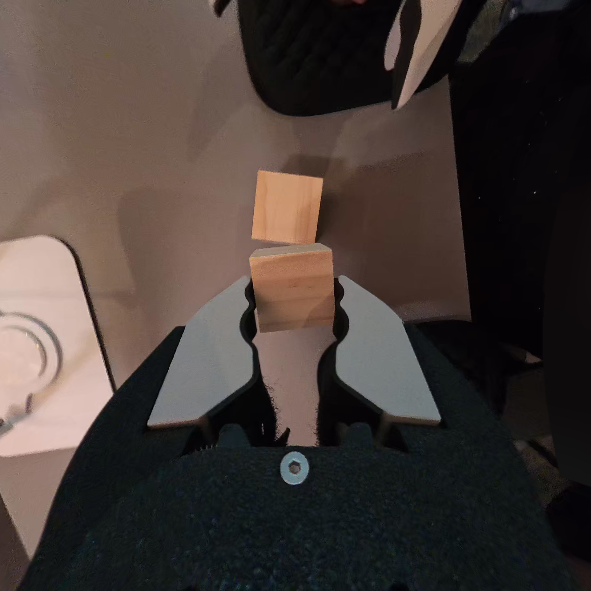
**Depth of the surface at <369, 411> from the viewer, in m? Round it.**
Looks like 0.06m.

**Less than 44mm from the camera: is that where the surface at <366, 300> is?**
Nope

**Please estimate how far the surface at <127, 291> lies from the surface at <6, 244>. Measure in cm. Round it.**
About 12cm.

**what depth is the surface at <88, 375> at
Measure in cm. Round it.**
Roughly 27cm from the viewpoint.

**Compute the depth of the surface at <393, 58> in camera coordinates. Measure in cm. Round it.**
Roughly 16cm from the viewpoint.

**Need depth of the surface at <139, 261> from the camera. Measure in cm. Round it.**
Depth: 25cm.

